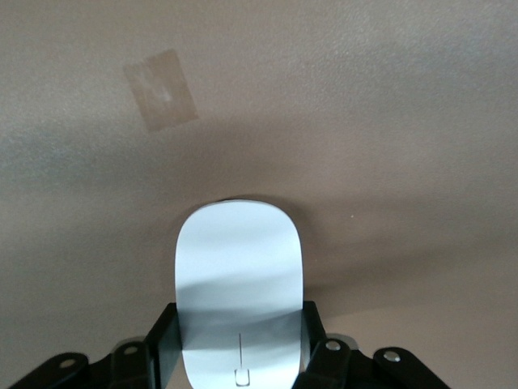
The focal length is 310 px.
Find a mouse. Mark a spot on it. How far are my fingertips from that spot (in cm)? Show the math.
Where the fingertips would meet: at (241, 316), depth ≈ 16.4 cm
Mouse: at (238, 257), depth ≈ 14.1 cm
Ahead = object depth − fingertip depth = 14.1 − 16.4 = -2.3 cm
Right of the fingertips ≈ 0.0 cm
Down from the fingertips ≈ -3.6 cm
Total distance = √(ahead² + right² + down²) = √((-2.3)² + 0.0² + (-3.6)²) = 4.3 cm
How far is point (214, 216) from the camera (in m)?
0.14
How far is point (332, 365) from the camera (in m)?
0.10
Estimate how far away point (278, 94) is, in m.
0.14
